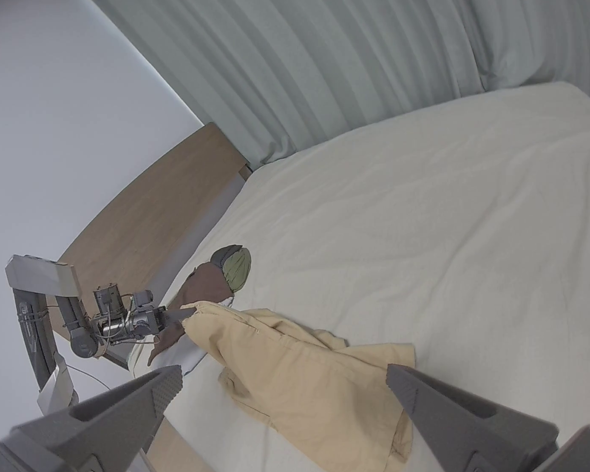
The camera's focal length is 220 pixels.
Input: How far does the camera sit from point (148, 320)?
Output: About 14.4 in from the camera.
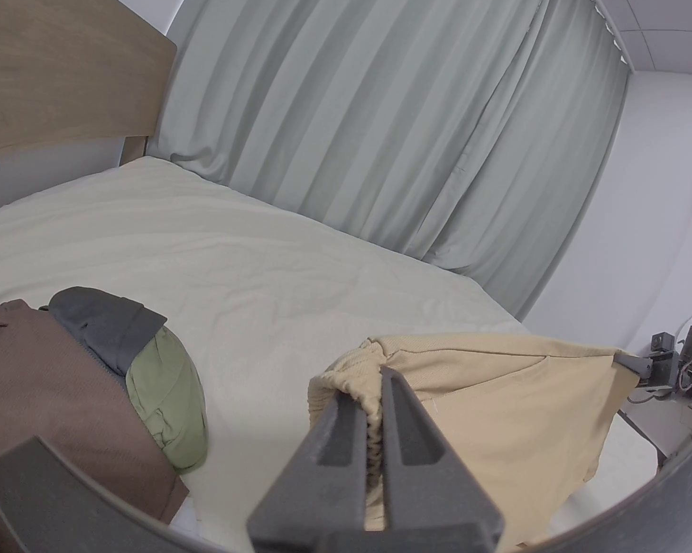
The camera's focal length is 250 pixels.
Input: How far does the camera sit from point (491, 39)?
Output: About 30.5 in from the camera.
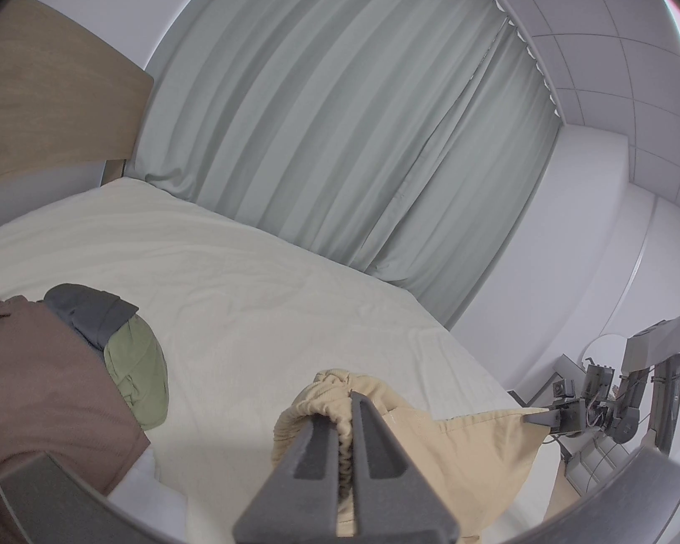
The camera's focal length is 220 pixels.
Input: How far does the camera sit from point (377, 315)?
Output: About 34.1 in from the camera.
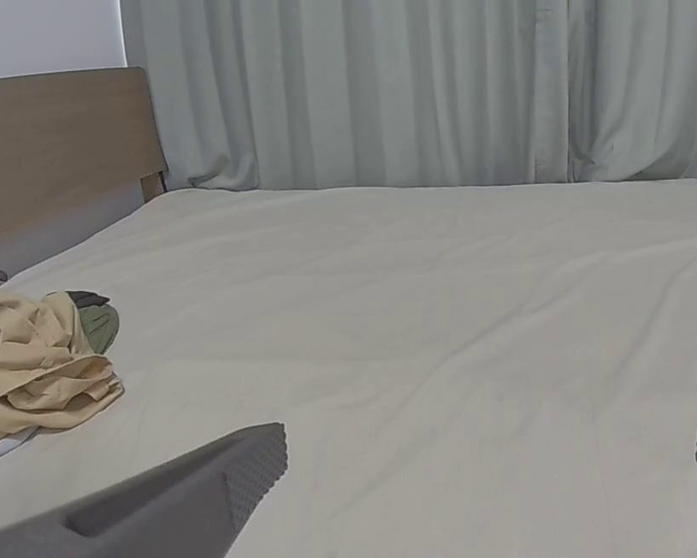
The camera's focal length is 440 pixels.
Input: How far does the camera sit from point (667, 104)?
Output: About 41.3 in from the camera.
